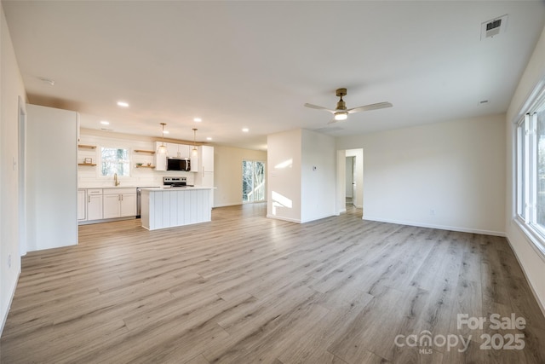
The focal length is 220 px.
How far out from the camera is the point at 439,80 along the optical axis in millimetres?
3012

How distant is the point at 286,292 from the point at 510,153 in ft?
15.6

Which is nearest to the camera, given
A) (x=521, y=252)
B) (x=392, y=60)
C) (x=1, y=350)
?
(x=1, y=350)

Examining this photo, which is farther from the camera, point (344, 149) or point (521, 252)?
point (344, 149)

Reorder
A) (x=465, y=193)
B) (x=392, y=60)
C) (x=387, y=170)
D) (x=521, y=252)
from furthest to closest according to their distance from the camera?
(x=387, y=170), (x=465, y=193), (x=521, y=252), (x=392, y=60)

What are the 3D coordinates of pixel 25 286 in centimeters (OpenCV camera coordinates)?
(-277, 117, 246)

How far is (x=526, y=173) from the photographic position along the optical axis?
10.7 ft

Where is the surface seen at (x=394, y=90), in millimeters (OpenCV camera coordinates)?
(1868, -1393, 3354)

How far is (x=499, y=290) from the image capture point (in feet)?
7.91

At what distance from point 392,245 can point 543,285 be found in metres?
2.02

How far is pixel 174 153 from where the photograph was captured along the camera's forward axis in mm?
7594

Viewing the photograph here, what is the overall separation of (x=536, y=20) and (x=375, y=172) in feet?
15.5

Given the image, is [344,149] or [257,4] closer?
[257,4]

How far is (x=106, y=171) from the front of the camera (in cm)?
650

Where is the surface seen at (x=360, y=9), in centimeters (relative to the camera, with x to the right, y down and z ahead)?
(72, -140, 178)

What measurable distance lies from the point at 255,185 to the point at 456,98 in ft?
27.1

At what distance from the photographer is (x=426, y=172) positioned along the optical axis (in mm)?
5535

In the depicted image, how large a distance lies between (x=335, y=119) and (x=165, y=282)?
11.0ft

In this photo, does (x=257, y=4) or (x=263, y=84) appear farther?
(x=263, y=84)

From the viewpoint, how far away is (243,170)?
1022 cm

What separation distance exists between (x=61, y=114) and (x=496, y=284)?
22.5 ft

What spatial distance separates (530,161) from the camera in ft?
10.4

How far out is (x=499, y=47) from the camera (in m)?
2.26
